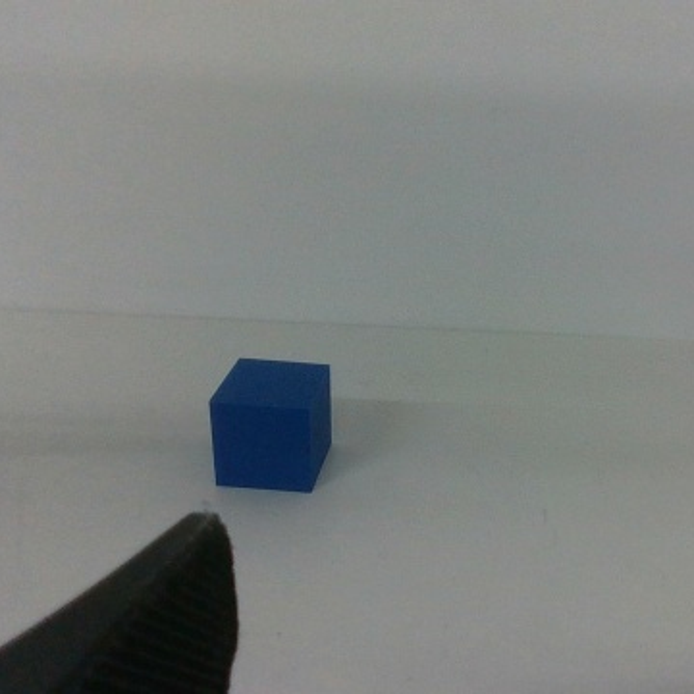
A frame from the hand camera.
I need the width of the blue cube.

6.3 centimetres

